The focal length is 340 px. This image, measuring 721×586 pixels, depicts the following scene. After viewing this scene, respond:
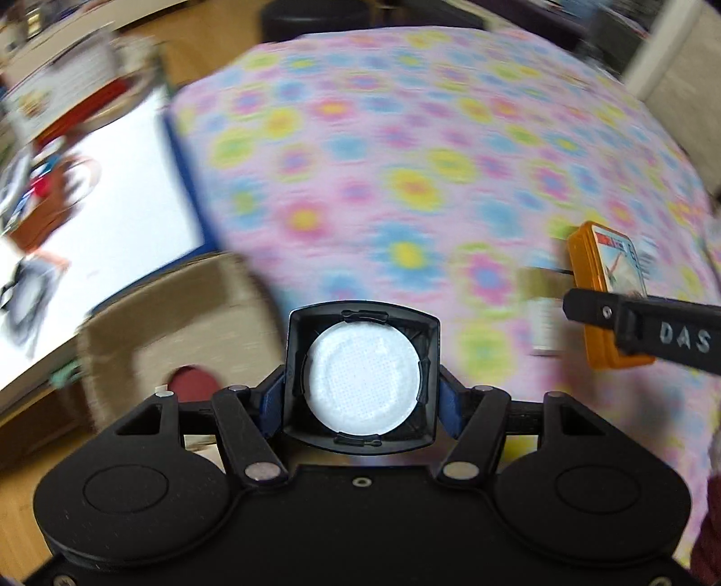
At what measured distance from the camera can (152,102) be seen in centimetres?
51.8

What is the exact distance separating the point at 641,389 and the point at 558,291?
15.3cm

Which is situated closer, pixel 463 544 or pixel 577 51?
pixel 463 544

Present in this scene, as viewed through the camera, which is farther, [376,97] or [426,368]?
[376,97]

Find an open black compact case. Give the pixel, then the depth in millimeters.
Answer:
(362, 381), 128 millimeters

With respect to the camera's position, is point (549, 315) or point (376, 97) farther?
point (376, 97)

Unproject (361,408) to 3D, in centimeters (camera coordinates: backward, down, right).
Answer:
(-12.4, 4.4, -0.1)

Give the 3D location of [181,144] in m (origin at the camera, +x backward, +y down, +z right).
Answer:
(-0.453, -0.244, -0.296)

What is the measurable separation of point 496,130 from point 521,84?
212 mm

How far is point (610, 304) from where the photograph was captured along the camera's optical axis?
13.8 centimetres

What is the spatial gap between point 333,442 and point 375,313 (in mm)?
53

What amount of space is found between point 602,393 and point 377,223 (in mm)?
276

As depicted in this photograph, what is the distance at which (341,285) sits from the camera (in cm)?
29.7

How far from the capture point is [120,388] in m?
0.326

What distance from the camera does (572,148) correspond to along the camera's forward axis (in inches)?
15.24

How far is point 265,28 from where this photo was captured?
769mm

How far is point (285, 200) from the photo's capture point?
1.063 ft

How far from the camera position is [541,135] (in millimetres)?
400
